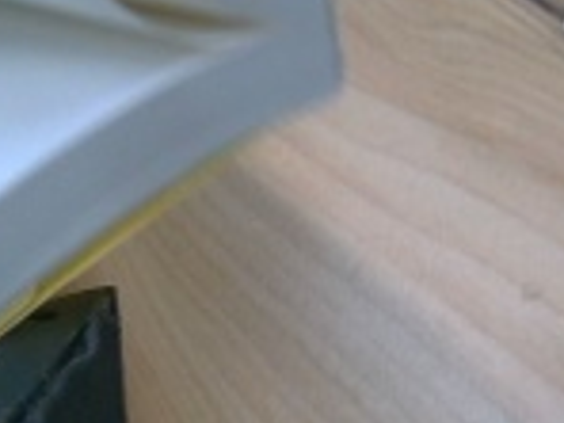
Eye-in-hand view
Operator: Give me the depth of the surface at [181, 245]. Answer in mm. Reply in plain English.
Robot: The z-distance from the camera to the surface at [181, 245] is 181 mm.
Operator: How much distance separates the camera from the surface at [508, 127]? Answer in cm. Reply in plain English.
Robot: The z-distance from the camera to the surface at [508, 127] is 20.1 cm.
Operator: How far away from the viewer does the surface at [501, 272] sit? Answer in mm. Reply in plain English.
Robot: The camera is separated from the surface at [501, 272] by 170 mm.
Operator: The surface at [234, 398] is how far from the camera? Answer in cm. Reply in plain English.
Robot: In this image, the depth of the surface at [234, 398] is roughly 15.4 cm.
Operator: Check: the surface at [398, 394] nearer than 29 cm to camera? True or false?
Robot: true
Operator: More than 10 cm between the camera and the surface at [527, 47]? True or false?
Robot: true
